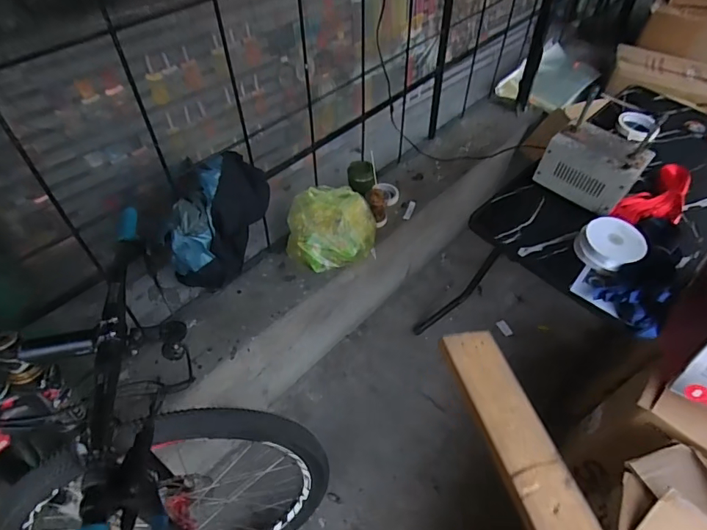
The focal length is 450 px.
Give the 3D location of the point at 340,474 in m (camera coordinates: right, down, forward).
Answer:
(-0.040, 0.614, 1.313)

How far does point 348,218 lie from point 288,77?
473mm

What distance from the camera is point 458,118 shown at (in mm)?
1752

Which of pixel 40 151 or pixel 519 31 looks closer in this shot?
pixel 40 151

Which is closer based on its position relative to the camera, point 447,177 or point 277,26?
point 277,26

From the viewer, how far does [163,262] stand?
119.4 cm

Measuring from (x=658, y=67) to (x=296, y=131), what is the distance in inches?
62.04

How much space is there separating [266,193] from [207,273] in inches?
9.42

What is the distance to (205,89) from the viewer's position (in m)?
1.165

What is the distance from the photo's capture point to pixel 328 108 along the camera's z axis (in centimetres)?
149.8

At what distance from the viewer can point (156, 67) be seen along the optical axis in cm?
105.0

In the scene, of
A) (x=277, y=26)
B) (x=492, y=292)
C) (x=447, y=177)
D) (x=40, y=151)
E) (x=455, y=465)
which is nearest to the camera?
(x=40, y=151)

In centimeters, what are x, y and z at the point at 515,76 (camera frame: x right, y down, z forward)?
(65.6, -76.8, 184.9)

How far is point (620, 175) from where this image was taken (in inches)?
35.09

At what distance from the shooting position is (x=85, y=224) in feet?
3.527

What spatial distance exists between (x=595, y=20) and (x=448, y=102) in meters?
1.114

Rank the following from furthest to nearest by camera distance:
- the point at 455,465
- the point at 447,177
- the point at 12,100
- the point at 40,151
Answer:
the point at 447,177, the point at 455,465, the point at 40,151, the point at 12,100

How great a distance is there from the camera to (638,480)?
0.772 metres

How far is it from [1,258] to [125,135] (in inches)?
16.07

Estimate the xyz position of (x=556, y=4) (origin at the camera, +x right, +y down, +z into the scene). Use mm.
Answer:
(940, -1210, 2109)

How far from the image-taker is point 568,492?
0.532 meters

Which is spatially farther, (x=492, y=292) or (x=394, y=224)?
(x=492, y=292)

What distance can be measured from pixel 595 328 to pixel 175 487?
4.566ft
